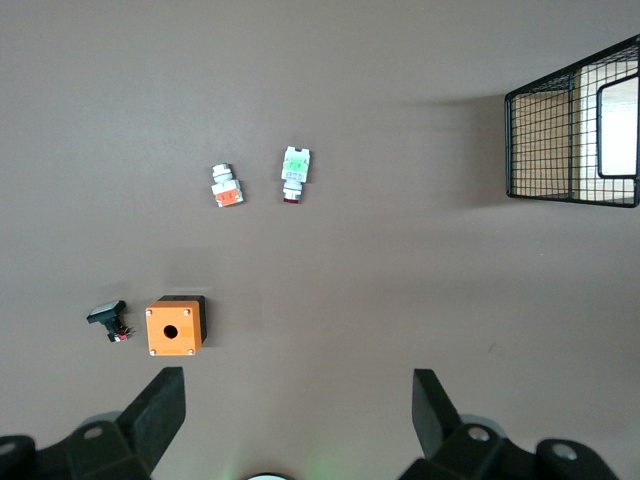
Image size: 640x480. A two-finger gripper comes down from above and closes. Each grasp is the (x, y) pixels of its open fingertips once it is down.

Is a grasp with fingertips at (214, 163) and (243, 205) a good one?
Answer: Yes

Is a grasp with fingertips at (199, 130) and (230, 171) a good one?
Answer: No

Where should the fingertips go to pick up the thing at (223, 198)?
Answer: [[209, 190], [245, 179]]

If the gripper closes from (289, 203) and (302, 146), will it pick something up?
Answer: Yes

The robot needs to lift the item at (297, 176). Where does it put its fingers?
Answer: [[277, 171], [313, 177]]

